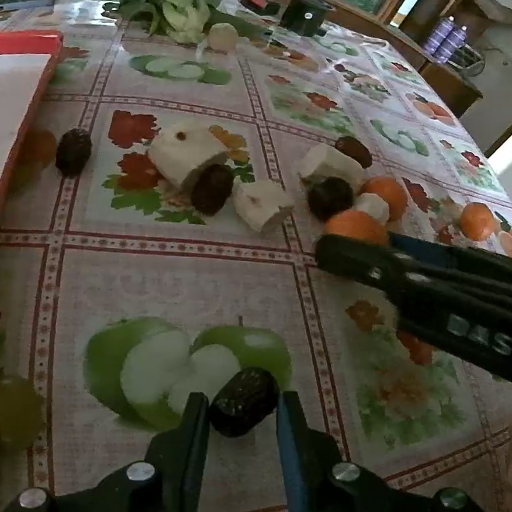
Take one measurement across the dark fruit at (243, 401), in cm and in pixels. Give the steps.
Real size ~ 1.7 cm
Edges: (227, 383), (260, 421)
Size in pixels = sqrt((260 - 227)**2 + (421 - 383)**2) = 50 px
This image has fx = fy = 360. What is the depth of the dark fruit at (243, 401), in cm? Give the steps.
Depth = focal length * real size / size in pixels = 360 * 1.7 / 50 = 12.2 cm
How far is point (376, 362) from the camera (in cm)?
17.7
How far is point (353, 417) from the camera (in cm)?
15.7
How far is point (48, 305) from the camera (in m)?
0.131
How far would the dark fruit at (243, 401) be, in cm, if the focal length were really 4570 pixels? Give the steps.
Depth = focal length * real size / size in pixels = 4570 * 1.7 / 50 = 155.4 cm
